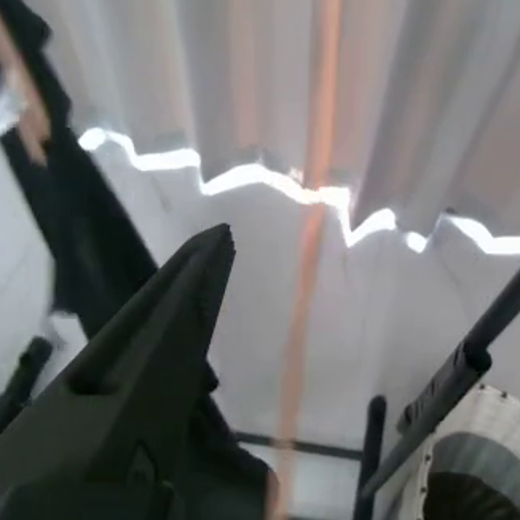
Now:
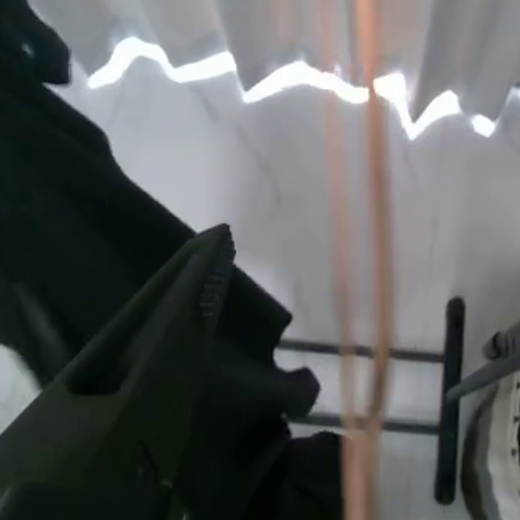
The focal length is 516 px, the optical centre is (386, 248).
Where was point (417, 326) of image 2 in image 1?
[338, 422]
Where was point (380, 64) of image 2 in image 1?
[329, 173]
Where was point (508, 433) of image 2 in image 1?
[414, 505]
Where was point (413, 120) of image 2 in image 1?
[352, 228]
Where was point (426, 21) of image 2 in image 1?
[373, 143]
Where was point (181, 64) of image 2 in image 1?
[145, 153]
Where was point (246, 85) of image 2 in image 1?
[206, 177]
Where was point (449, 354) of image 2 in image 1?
[367, 450]
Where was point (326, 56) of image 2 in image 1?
[282, 160]
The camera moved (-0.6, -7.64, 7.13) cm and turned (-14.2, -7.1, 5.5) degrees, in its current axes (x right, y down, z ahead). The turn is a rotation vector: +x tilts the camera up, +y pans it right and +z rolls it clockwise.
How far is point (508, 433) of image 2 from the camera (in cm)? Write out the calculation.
Match in image 1: (414, 505)
Lens distortion: small
Without the rotation = (414, 505) rotated by (14.2, 7.1, -5.5) degrees = (491, 357)
Disparity in y = 357 - 433 = -76 px
Pixels from centre = 357 - 248 = 109 px
Depth = (focal length * move down - pixels from centre * move ahead) / disparity = (516 * (-7.64) - 109 * 7.13) / (-76) = (-3942.24 - 777.17) / (-76) = -4719.41 / (-76) = 62.1 cm
